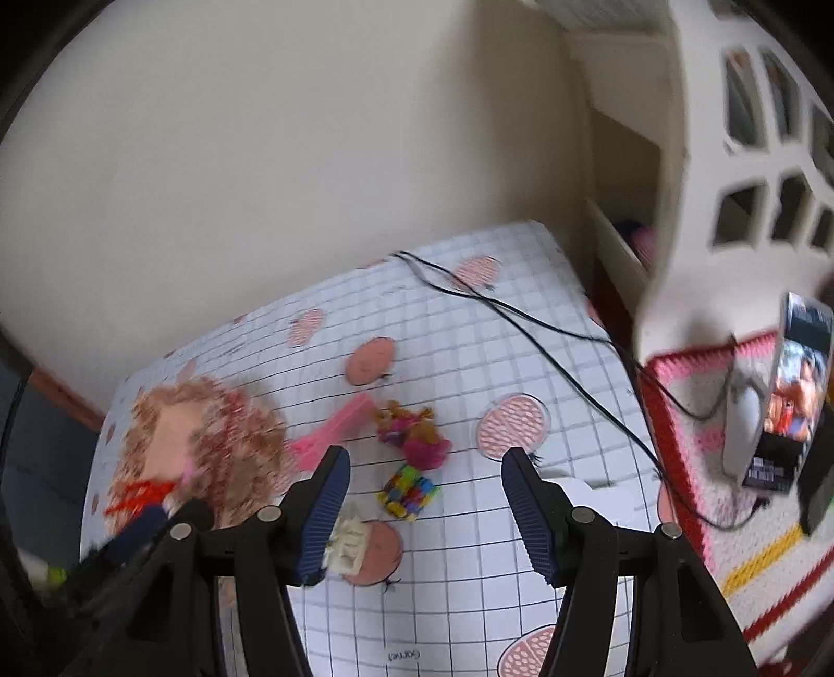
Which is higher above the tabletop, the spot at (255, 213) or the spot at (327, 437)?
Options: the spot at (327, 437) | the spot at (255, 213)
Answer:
the spot at (255, 213)
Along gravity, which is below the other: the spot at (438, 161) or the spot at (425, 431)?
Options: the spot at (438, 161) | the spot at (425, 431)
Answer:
the spot at (425, 431)
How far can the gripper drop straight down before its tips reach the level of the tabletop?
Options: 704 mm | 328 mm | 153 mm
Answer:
153 mm
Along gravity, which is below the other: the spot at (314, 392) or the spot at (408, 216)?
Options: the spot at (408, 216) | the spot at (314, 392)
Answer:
the spot at (314, 392)
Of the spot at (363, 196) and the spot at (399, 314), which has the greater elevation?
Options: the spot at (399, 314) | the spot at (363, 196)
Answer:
the spot at (363, 196)
